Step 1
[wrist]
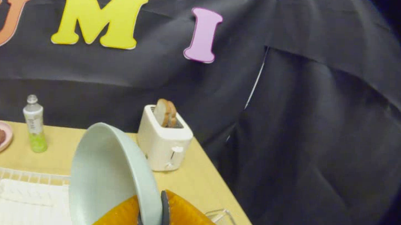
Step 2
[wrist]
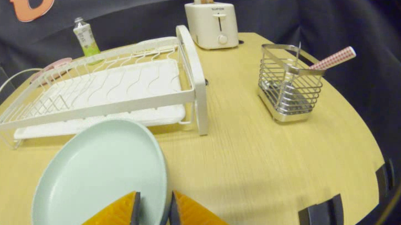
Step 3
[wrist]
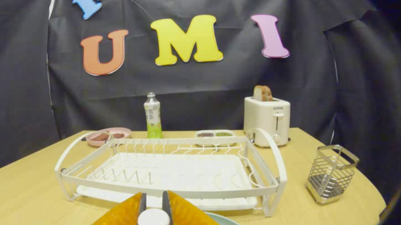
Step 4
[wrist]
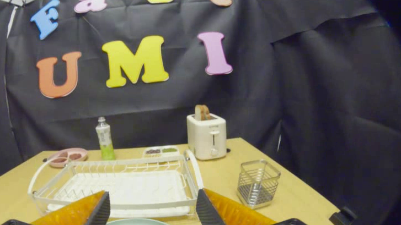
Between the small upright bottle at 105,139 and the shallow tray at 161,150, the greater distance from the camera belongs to the shallow tray.
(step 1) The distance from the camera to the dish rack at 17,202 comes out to 187 mm.
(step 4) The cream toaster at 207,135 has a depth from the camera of 667 mm.
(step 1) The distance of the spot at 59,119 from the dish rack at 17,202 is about 515 mm.
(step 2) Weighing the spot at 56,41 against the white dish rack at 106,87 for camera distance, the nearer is the white dish rack at 106,87.
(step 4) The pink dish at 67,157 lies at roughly 632 mm from the camera.
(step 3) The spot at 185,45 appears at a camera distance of 856 mm.
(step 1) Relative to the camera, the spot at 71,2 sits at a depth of 409 mm.
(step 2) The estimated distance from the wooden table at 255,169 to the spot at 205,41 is 445 mm.
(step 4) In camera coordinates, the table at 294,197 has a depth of 376 mm.
